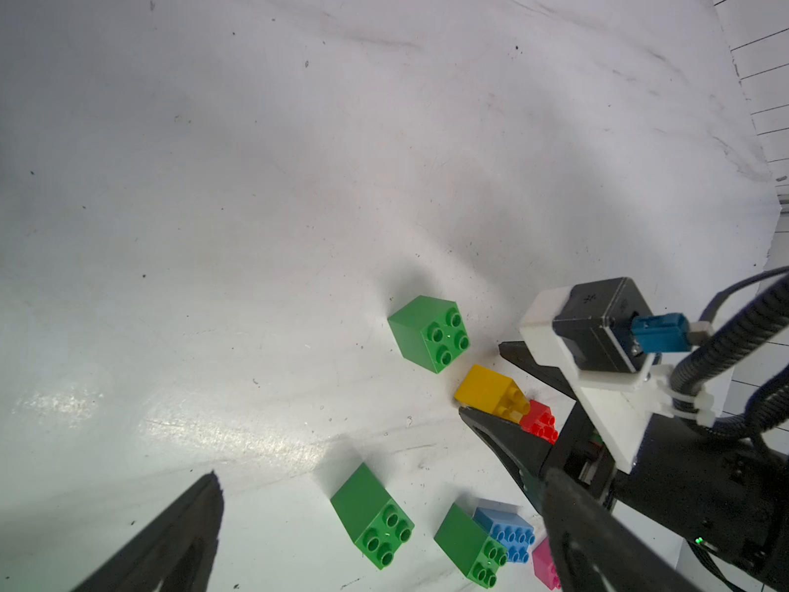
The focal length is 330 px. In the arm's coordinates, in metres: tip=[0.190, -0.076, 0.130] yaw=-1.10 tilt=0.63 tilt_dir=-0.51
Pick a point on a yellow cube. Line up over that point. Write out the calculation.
Yellow cube: at (487, 391)
Where the gripper would land: (265, 366)
Gap right in the image ~ 0.157 m
Gap up in the image ~ -0.037 m
Image right, in the arm's axes = (cos(yaw), sin(yaw)) = (cos(-1.10), sin(-1.10)) = (0.454, -0.891)
Image up, in the arm's axes = (-sin(yaw), cos(yaw)) = (0.891, 0.454)
Move = gap right * image right + gap up * image up = 0.157 * (0.454, -0.891) + (-0.037) * (0.891, 0.454) = (0.038, -0.157) m
Target = tip + move = (0.190, -0.076) + (0.038, -0.157) = (0.228, -0.233) m
Length of the move = sqrt(0.038**2 + (-0.157)**2) = 0.162 m
Lined up before moving (within 0.02 m)? 0.162 >= 0.02, so no
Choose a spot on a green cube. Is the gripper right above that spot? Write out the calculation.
Green cube: at (376, 523)
Where the gripper would land: (265, 366)
Gap right in the image ~ 0.050 m
Gap up in the image ~ -0.086 m
Image right, in the arm's axes = (cos(yaw), sin(yaw)) = (cos(-1.10), sin(-1.10)) = (0.454, -0.891)
Image up, in the arm's axes = (-sin(yaw), cos(yaw)) = (0.891, 0.454)
Move = gap right * image right + gap up * image up = 0.050 * (0.454, -0.891) + (-0.086) * (0.891, 0.454) = (-0.054, -0.084) m
Target = tip + move = (0.190, -0.076) + (-0.054, -0.084) = (0.136, -0.160) m
Length of the move = sqrt((-0.054)**2 + (-0.084)**2) = 0.100 m
Lined up (within 0.02 m)? 0.100 >= 0.02, so no
